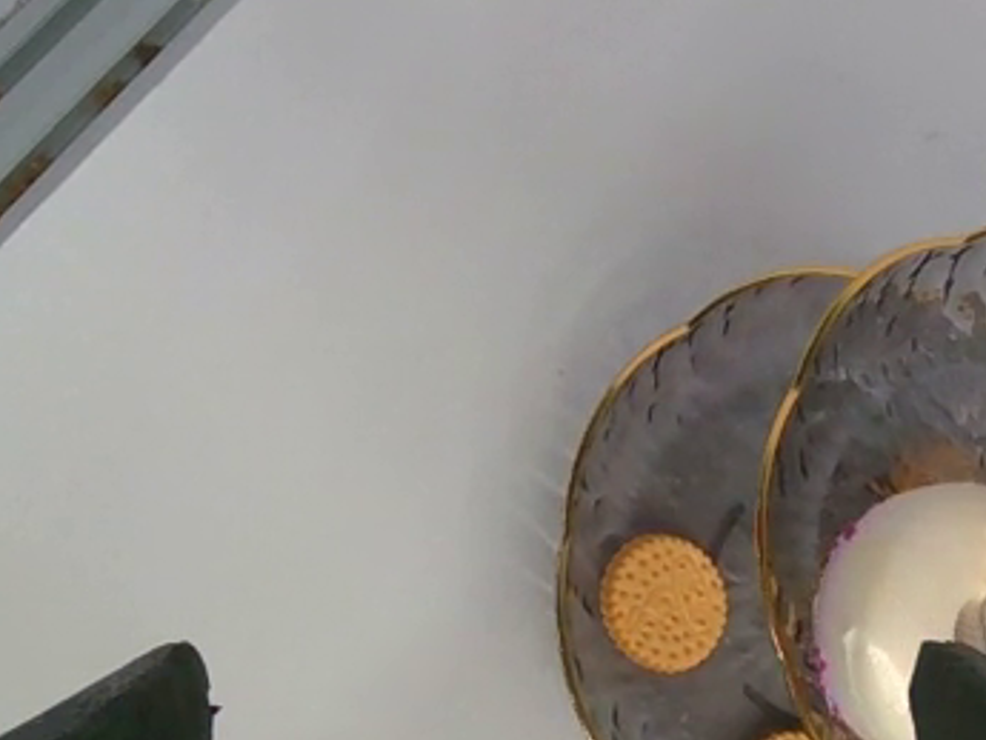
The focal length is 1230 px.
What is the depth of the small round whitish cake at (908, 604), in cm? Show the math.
Actual span ~ 6.4 cm
Endpoints: (838, 715), (983, 486)
Apparent span = sqrt((983 - 838)**2 + (715 - 486)**2) = 271 px
Distance = focal length * actual span / apparent span = 1230 * 6.4 / 271 = 29.0 cm
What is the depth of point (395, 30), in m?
0.457
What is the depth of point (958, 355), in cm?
30.2
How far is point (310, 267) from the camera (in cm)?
43.4
